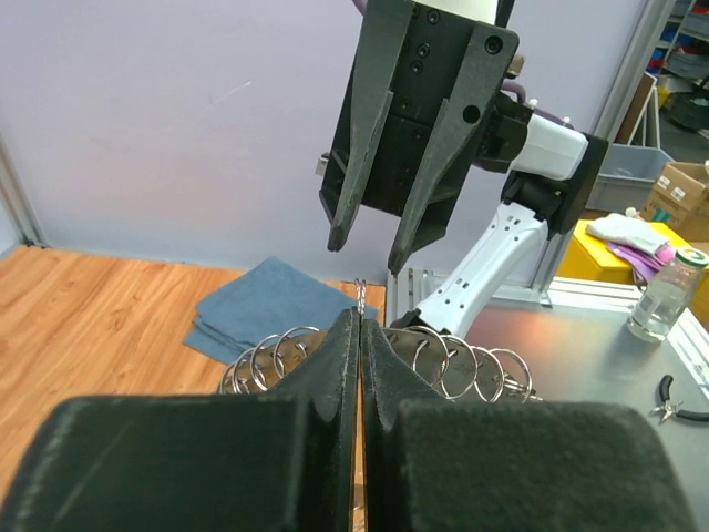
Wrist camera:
[request] Find the distance between the surface at (409, 274) and the camera.
[reply] 85.1 centimetres.
[request] Find the distance between the surface at (339, 60) and the camera.
[reply] 64.6 centimetres.
[request] Find the distance between the surface at (449, 265) and the camera.
[reply] 85.5 centimetres.
